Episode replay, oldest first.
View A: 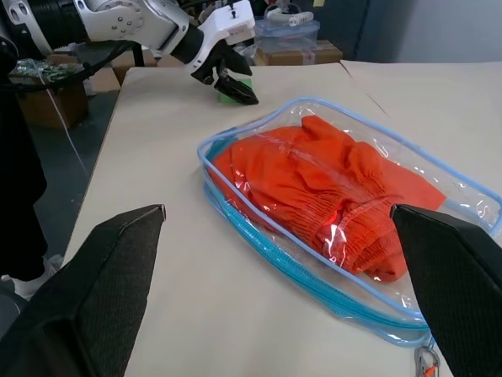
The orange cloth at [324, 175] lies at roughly 297 millimeters from the camera.
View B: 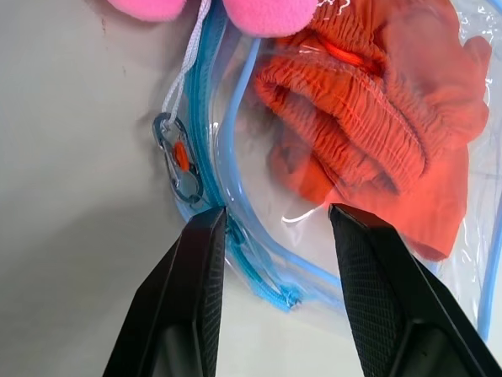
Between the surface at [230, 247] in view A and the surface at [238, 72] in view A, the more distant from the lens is the surface at [238, 72] in view A.
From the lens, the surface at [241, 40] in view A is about 425 millimeters away.
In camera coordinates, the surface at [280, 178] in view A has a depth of 293 millimeters.
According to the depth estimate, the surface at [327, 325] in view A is 229 millimeters from the camera.
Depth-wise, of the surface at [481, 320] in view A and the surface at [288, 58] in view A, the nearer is the surface at [481, 320] in view A.
